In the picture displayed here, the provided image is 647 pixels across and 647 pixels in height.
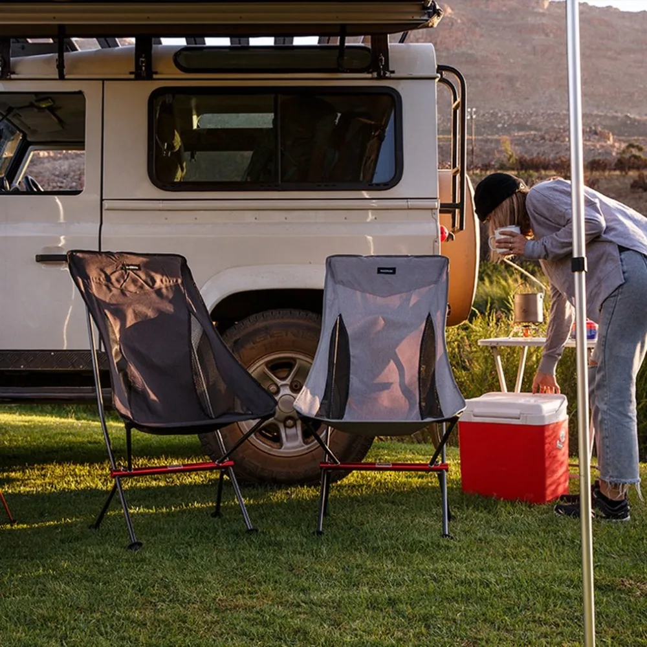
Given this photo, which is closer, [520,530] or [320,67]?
[520,530]

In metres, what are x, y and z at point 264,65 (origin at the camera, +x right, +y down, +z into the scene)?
(-0.29, -1.29, 4.70)

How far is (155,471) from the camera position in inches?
147

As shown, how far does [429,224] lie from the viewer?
464 cm

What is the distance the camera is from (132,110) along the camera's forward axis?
4.68 m

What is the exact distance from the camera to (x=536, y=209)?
158 inches

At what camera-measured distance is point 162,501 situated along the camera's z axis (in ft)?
14.7

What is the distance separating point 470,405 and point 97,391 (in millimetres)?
1665

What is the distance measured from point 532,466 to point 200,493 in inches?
64.2

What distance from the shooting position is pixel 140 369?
163 inches

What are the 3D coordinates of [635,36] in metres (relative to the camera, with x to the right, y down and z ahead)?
(22.07, -20.29, 66.38)

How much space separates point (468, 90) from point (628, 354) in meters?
54.2

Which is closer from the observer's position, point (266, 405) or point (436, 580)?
point (436, 580)

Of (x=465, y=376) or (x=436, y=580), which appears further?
(x=465, y=376)

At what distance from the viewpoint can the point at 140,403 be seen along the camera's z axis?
13.3 feet

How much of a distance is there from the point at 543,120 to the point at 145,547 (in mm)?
44905

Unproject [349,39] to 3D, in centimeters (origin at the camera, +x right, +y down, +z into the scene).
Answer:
(15, -159, 525)

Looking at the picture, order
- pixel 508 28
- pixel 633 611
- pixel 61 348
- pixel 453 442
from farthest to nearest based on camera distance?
pixel 508 28 → pixel 453 442 → pixel 61 348 → pixel 633 611

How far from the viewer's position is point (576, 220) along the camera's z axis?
2.33m

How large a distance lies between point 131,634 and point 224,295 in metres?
2.20

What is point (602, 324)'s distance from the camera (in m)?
3.88

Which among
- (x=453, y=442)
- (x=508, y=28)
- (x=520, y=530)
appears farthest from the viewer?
(x=508, y=28)

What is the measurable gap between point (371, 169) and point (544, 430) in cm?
155
